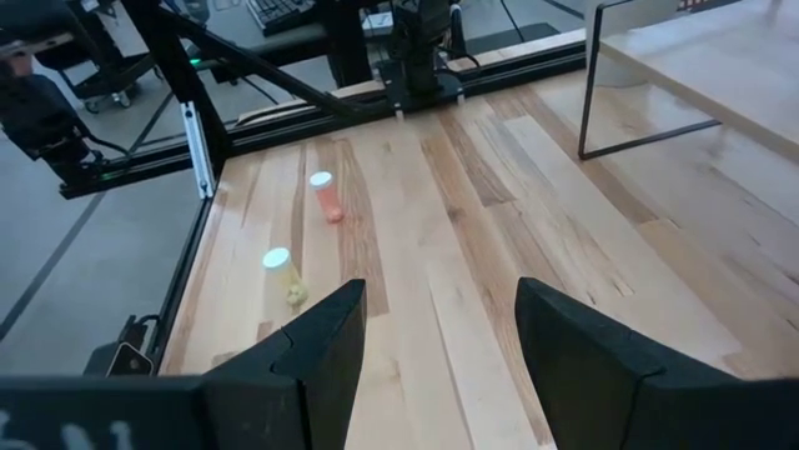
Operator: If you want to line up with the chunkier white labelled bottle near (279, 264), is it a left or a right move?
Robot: left
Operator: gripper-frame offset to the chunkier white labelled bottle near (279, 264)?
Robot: Left by 13.0 cm; down by 11.3 cm; forward by 25.4 cm
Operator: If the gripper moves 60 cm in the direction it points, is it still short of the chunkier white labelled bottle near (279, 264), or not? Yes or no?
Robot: No
